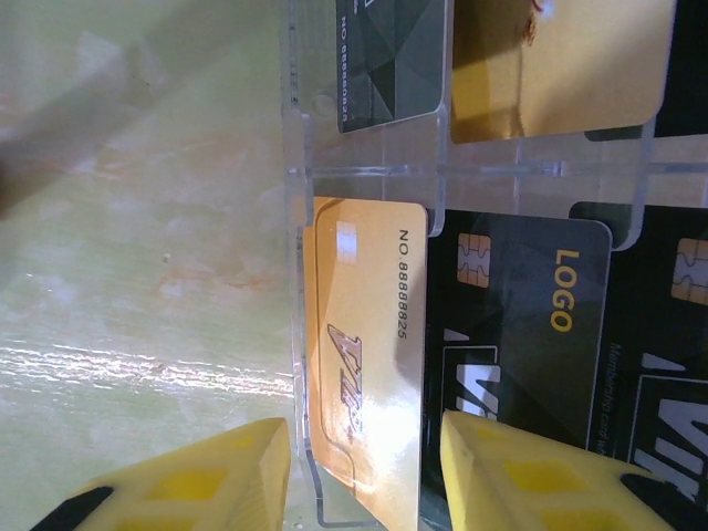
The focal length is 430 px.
Prompt: To narrow the gap between the tan card at pixel 544,66 and the black card at pixel 389,39 by nudging only the black card at pixel 389,39, which side of the black card at pixel 389,39 do you touch, left or right, in the camera's view?
Response: left

Prompt: Two claims: the black card at pixel 389,39 is to the left of the tan card at pixel 544,66, or the black card at pixel 389,39 is to the right of the tan card at pixel 544,66, from the camera's view. Which direction appears in the false claim: right or left?
Response: right

